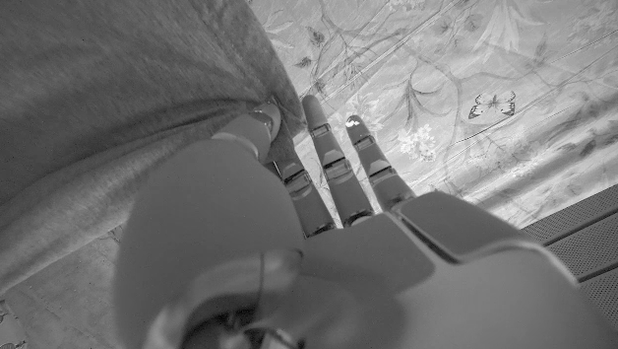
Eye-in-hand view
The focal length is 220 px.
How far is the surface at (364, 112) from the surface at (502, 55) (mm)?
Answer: about 268 millimetres
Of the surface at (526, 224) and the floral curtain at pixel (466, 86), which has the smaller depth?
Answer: the floral curtain at pixel (466, 86)
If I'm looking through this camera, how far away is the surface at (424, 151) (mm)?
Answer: about 516 millimetres
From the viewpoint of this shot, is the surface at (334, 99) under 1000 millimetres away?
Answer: yes
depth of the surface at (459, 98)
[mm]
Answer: about 471 millimetres
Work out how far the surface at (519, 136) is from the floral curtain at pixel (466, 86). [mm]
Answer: about 158 millimetres
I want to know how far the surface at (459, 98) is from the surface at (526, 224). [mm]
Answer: about 346 millimetres
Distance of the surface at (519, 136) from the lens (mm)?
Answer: about 483 millimetres
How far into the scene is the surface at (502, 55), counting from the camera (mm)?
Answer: about 437 millimetres
